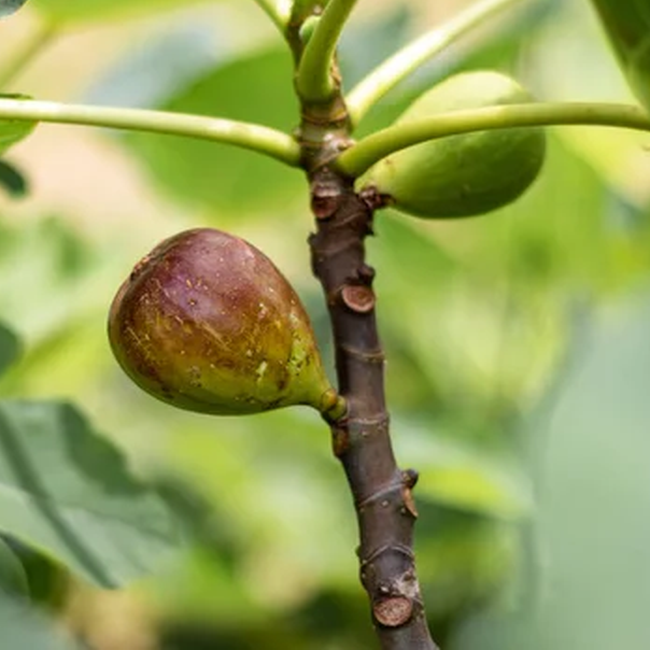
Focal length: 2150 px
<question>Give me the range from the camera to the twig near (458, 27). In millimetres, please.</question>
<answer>517</answer>
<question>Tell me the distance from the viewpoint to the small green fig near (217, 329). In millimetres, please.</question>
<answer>455</answer>
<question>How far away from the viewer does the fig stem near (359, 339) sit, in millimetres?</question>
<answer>476</answer>
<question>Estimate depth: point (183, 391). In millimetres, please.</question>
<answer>457</answer>
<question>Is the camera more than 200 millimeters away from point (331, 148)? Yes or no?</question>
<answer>Yes</answer>
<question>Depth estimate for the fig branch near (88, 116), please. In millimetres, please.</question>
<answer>477</answer>
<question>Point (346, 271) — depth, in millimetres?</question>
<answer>481</answer>
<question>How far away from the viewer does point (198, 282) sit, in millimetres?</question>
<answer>457</answer>
